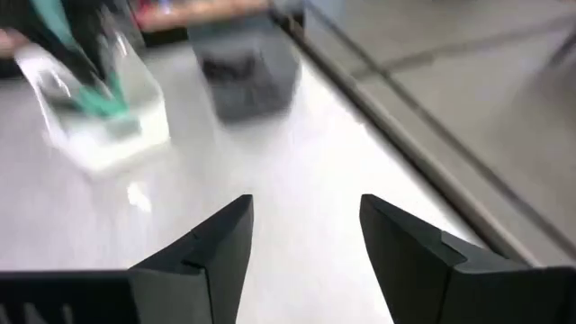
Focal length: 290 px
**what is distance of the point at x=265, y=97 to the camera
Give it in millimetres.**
Looks like 430 millimetres.

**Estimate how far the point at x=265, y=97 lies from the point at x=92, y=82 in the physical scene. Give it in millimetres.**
Roughly 224 millimetres in a straight line.

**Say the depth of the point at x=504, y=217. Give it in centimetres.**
Roughly 140.8 centimetres from the viewpoint.

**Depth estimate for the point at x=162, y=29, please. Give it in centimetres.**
It's 59.0 centimetres away.

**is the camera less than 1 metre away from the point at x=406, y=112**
no

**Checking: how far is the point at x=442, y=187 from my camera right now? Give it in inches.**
Maybe 15.9 inches.

